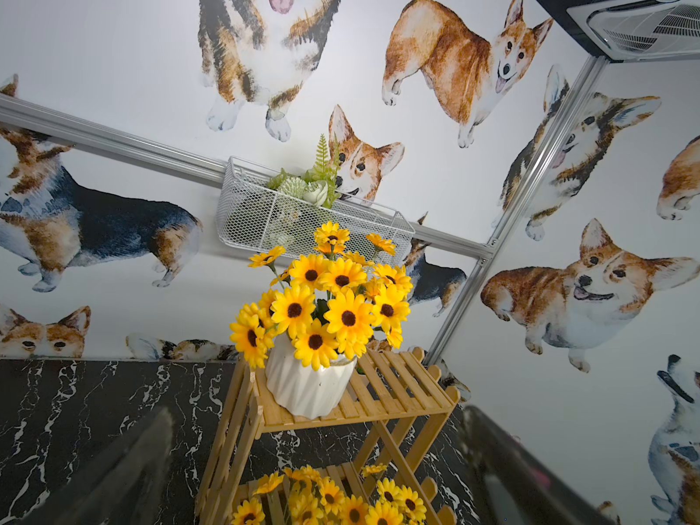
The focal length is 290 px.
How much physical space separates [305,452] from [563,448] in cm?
64.2

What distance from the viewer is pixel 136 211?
19.19 inches

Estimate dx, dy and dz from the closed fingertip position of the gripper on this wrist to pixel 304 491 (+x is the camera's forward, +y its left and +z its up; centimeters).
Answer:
(25.3, 4.5, -20.5)

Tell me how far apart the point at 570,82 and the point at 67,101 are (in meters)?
1.081

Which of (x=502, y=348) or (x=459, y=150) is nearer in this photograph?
(x=459, y=150)

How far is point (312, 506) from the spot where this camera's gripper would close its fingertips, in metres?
0.310

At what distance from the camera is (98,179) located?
17.38 inches

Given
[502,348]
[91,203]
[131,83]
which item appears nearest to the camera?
[131,83]

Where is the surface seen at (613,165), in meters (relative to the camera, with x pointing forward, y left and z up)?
(0.781, -0.625, 0.220)

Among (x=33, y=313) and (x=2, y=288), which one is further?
(x=33, y=313)

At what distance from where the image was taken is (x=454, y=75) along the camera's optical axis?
2.169 ft

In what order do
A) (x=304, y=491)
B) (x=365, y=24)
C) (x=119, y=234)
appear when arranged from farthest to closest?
(x=365, y=24) > (x=119, y=234) > (x=304, y=491)

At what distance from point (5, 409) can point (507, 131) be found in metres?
1.145

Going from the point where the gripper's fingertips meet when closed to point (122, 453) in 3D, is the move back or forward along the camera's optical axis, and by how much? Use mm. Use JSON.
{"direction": "back", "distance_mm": 29}

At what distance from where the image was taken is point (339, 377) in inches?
11.57

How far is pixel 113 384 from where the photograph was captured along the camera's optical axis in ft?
1.692

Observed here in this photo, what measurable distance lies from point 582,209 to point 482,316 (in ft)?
1.242

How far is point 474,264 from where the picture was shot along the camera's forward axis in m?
0.998

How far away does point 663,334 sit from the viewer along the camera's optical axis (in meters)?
0.686

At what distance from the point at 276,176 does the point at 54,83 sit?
34.0 centimetres

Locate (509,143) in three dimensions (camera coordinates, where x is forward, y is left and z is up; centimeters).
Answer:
(81.2, -40.7, 29.1)

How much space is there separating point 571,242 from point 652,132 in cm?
26.2

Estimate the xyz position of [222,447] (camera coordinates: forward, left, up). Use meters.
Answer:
(0.347, 0.157, -0.211)

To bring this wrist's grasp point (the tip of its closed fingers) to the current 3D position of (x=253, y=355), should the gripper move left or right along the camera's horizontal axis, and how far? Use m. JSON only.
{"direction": "left", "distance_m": 0.057}

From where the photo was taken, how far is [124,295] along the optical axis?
0.535m

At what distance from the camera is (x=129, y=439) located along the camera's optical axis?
2.78 inches

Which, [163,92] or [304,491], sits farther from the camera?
[163,92]
